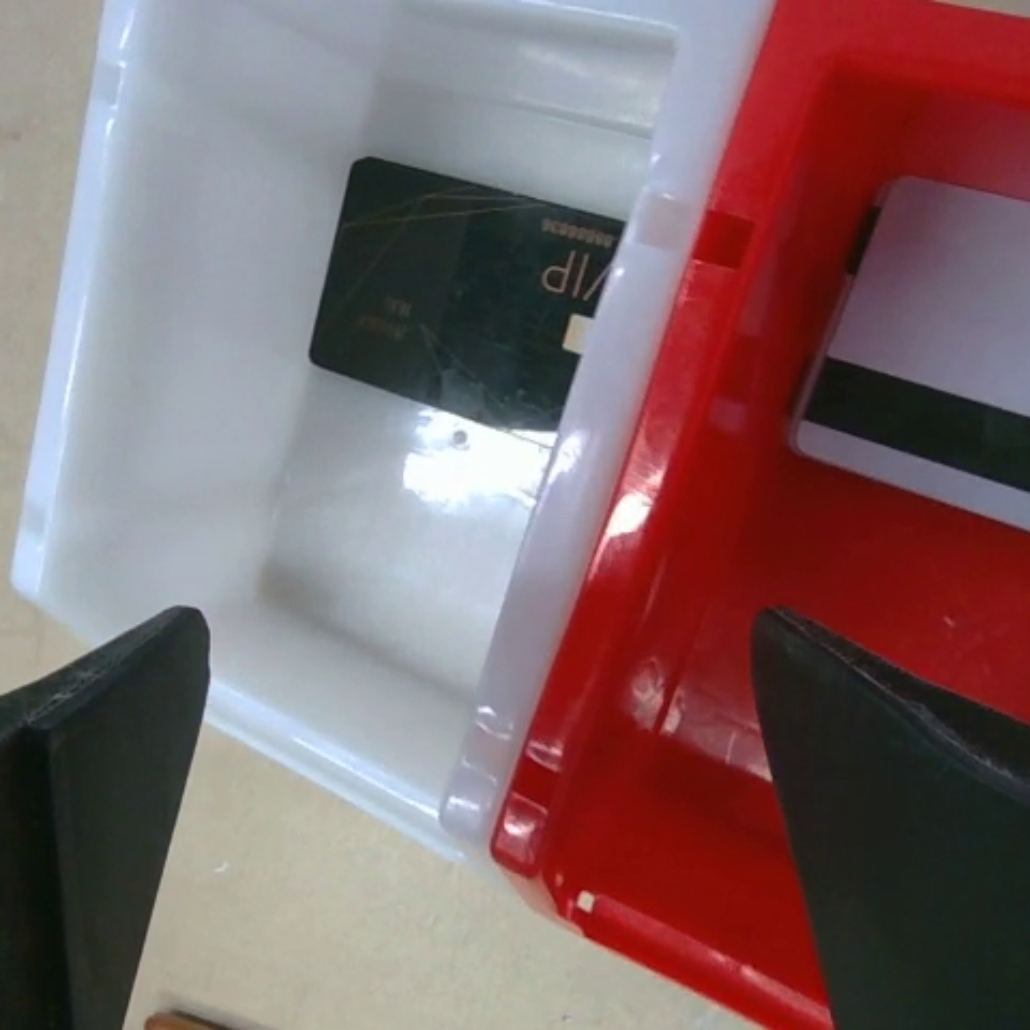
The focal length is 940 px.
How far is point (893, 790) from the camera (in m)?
0.098
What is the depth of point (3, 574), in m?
0.317
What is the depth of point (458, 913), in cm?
25.8
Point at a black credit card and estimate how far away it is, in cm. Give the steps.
Pixel: (466, 277)
Edge pixels: (433, 404), (489, 188)
Apparent size = sqrt((489 - 433)^2 + (404 - 188)^2) = 223 px
Actual size ≈ 5.4 cm
Depth = focal length * actual size / apparent size = 940 * 5.4 / 223 = 22.8 cm
